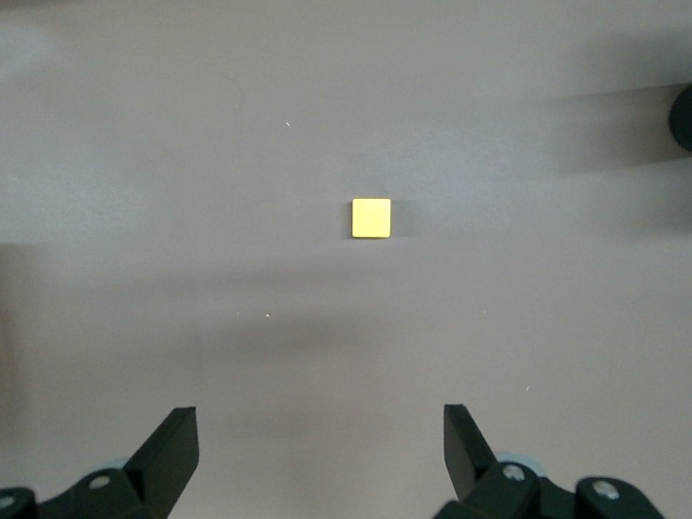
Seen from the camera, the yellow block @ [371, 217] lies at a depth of 54 cm.
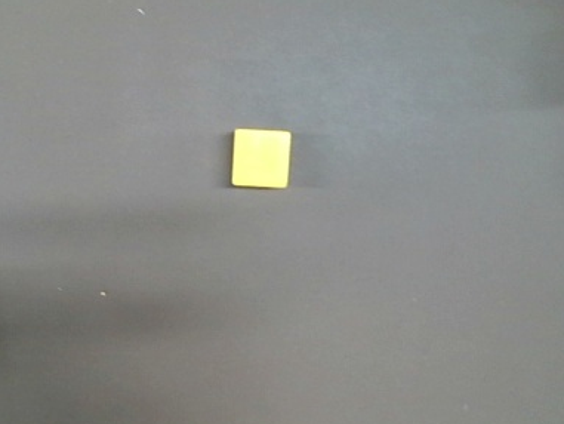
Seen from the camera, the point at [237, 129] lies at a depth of 55 cm.
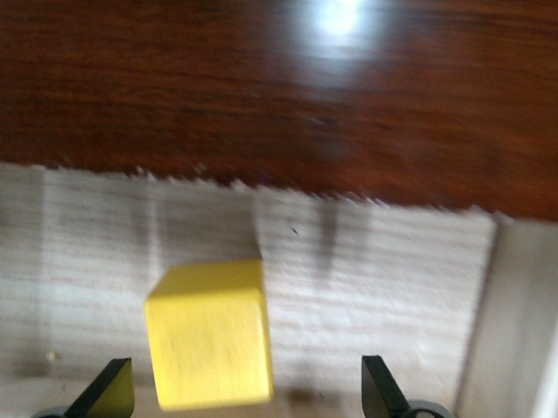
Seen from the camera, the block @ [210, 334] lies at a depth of 15 cm.
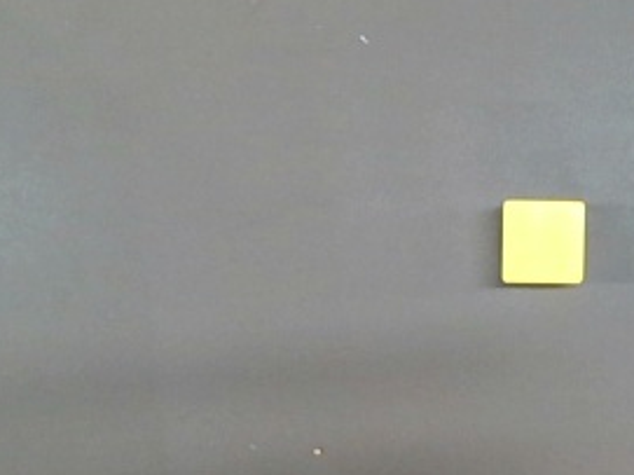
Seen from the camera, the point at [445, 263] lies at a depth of 59 cm.
